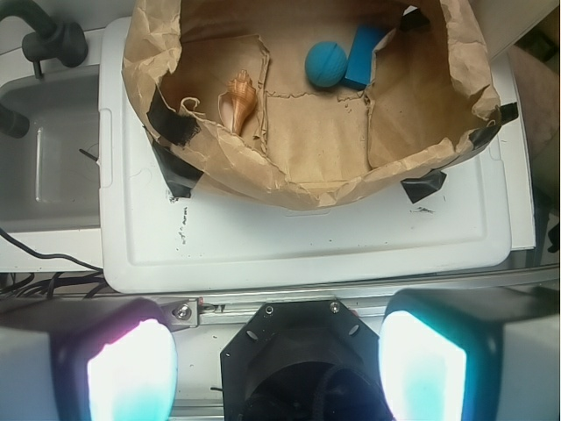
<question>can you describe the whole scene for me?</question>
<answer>an open brown paper bag, held with black tape, sits on a white plastic surface with a few small objects inside. there's a grey sink with a dark faucet on the left. the gripper's two glowing fingers show at the bottom of the view.</answer>
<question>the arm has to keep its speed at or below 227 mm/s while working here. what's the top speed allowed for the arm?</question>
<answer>227 mm/s</answer>
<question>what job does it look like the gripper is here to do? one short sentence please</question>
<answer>it looks like it's there to pick small items out of an open container.</answer>
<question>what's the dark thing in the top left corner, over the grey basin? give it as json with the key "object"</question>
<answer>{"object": "faucet"}</answer>
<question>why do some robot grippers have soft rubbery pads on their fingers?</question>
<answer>soft pads add grip and help avoid damaging delicate things.</answer>
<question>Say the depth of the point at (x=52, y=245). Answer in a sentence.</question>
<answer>Its depth is about 11.3in.</answer>
